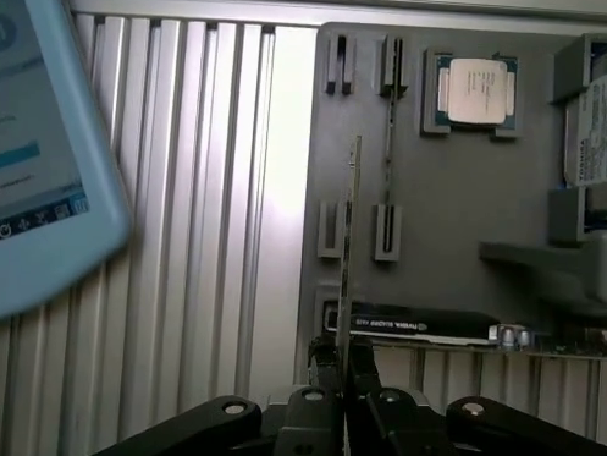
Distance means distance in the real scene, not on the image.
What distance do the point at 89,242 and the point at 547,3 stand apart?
0.34 metres

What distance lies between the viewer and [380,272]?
0.32 m

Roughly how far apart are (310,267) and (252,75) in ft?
0.45

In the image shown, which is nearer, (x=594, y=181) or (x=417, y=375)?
(x=594, y=181)

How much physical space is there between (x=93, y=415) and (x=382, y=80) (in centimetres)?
29.5

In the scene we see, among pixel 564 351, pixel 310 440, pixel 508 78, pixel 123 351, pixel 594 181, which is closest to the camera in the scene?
pixel 310 440

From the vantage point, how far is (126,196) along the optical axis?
30.3cm

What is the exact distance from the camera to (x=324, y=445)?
0.09 metres

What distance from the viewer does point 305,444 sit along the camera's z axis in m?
0.09

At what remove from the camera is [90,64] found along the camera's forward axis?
330 mm

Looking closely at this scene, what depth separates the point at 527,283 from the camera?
317 mm

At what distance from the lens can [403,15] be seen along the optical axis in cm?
32.8

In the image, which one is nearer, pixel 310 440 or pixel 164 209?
pixel 310 440

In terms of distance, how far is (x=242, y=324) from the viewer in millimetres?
330

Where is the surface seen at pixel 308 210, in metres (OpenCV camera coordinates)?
(0.003, -0.012, 0.324)

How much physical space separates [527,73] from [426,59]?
7.0 cm

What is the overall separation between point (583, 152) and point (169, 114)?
0.27 m

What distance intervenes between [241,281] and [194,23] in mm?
182

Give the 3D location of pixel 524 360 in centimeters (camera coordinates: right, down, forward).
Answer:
(15.1, 9.0, 32.8)

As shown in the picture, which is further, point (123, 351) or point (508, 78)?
point (123, 351)

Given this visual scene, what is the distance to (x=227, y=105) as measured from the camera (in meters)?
0.33

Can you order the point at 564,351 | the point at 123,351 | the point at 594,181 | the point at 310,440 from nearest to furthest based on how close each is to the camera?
1. the point at 310,440
2. the point at 564,351
3. the point at 594,181
4. the point at 123,351

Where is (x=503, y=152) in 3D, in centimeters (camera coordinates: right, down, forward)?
(13.3, -5.0, 31.8)
